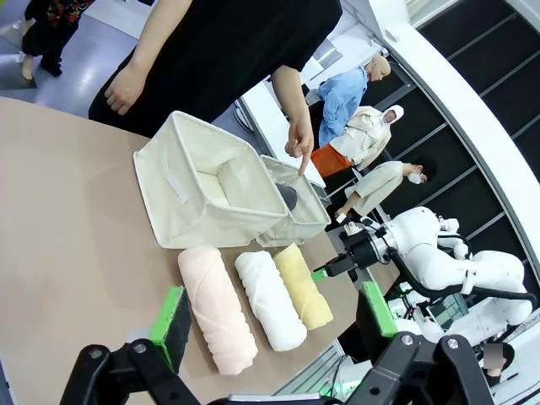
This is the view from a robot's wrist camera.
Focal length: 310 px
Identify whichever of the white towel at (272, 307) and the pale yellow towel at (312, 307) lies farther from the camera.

pale yellow towel

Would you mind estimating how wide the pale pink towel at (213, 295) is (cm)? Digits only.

7.4

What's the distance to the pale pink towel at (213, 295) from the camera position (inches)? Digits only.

18.1

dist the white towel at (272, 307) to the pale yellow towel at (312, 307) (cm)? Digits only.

16.3

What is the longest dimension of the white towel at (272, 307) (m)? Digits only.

0.212

